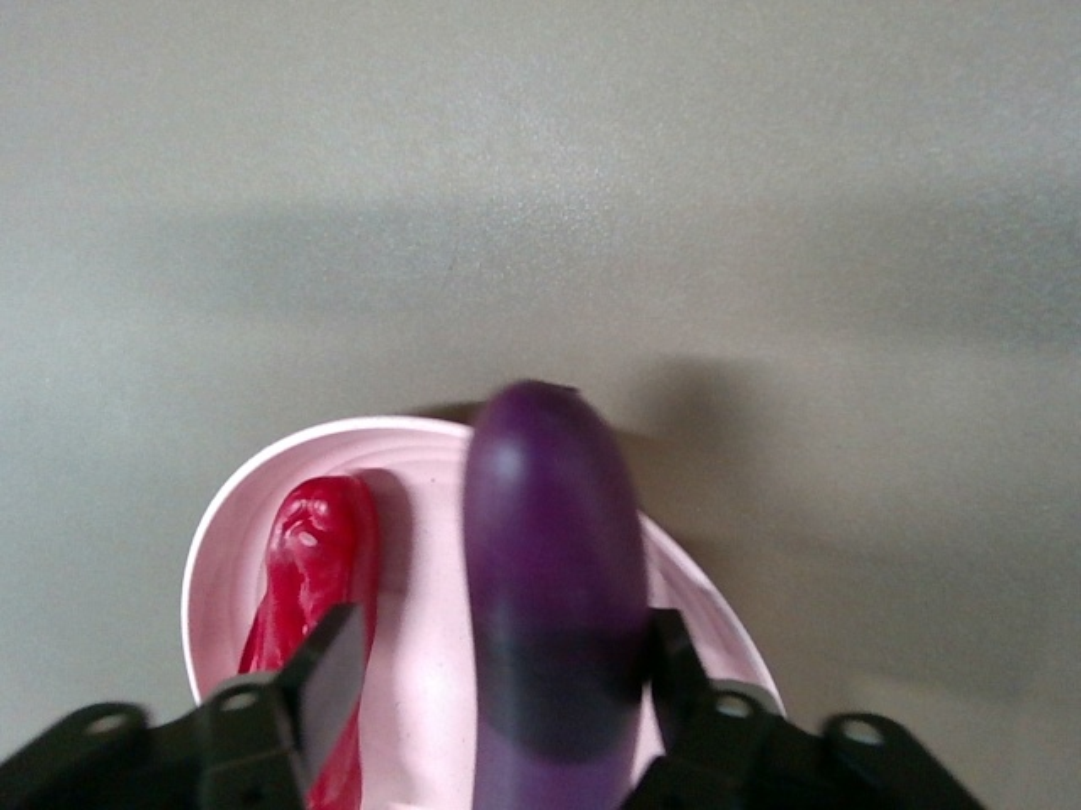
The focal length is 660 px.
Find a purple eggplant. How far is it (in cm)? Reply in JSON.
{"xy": [553, 530], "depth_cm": 11.7}
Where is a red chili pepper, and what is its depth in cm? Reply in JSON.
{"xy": [325, 535], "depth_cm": 18.1}
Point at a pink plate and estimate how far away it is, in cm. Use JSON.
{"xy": [418, 704], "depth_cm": 21.9}
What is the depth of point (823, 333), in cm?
15.0
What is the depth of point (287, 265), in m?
0.20
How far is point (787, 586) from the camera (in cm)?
16.8
